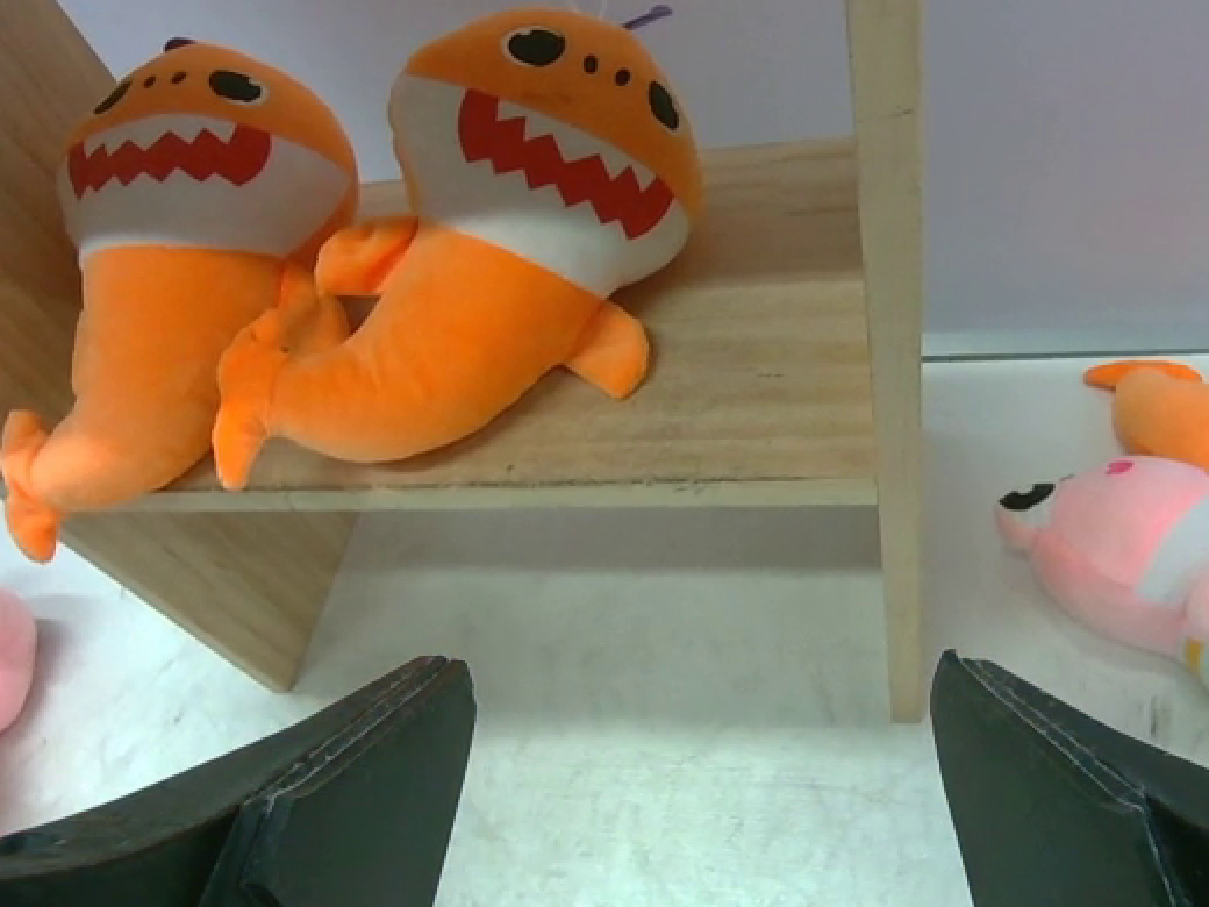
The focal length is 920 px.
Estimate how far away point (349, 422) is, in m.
0.32
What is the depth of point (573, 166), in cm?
32.4
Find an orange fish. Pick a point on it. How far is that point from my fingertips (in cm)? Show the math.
Where the fingertips would meet: at (683, 663), depth ~ 14.9 cm
Orange fish: at (208, 177), depth ~ 35.9 cm
Ahead = object depth - fingertip depth = 35.9 - 14.9 = 21.0 cm
Right of the fingertips ~ -19.2 cm
Down from the fingertips ~ -16.5 cm
Straight-line distance = sqrt(ahead**2 + right**2 + down**2) = sqrt(21.0**2 + (-19.2)**2 + (-16.5)**2) = 32.9 cm
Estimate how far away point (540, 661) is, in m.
0.55
